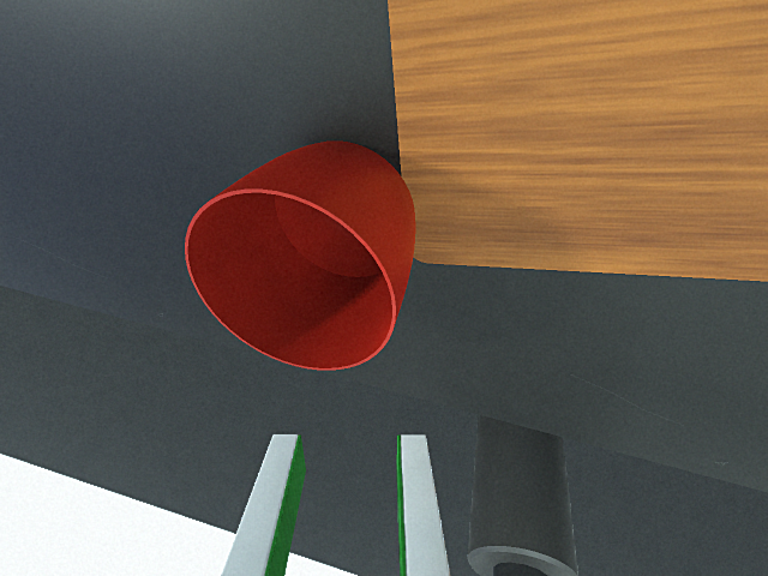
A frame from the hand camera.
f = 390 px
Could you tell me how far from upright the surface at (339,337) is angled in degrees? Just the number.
1
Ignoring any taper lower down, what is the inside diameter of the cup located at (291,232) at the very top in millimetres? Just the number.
75
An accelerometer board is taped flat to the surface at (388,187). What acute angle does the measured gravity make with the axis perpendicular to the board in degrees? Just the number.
84
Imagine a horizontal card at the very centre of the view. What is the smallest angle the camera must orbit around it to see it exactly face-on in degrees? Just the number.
40
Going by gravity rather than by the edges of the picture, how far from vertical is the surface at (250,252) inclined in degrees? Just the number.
4
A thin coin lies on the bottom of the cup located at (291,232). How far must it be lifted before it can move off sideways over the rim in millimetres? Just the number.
57
